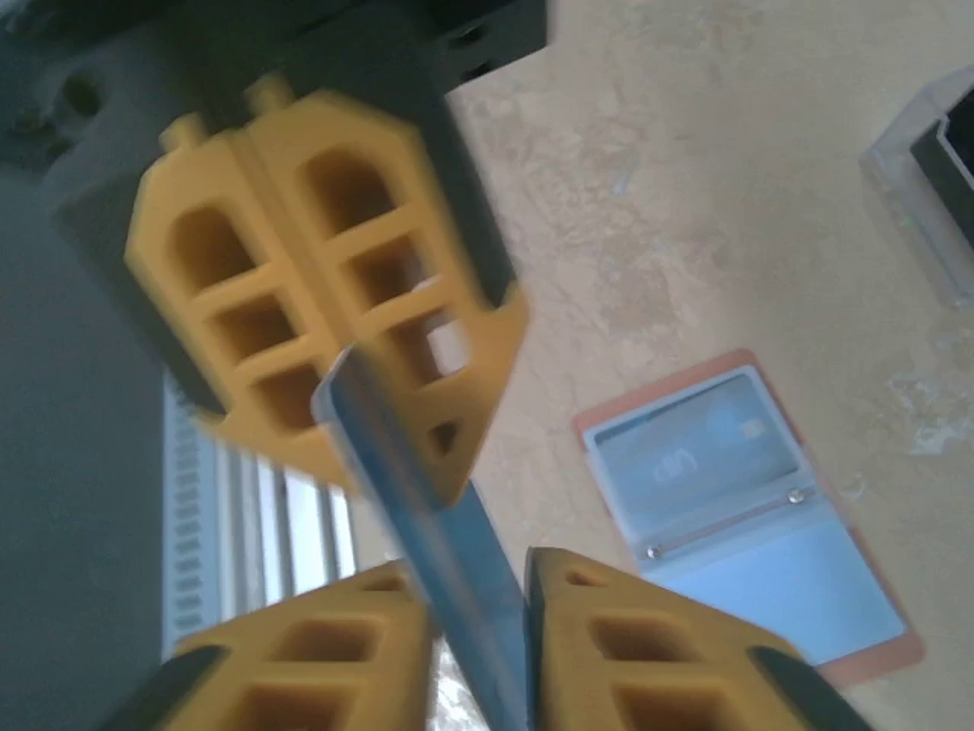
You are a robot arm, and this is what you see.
Sideways, where's the card holder at (746, 503) compared to the fingertips in centimeters? right 12.6 centimeters
Along the approach axis, how far is the card holder at (746, 503) ahead of the jaws in centimeters? 16.3 centimeters
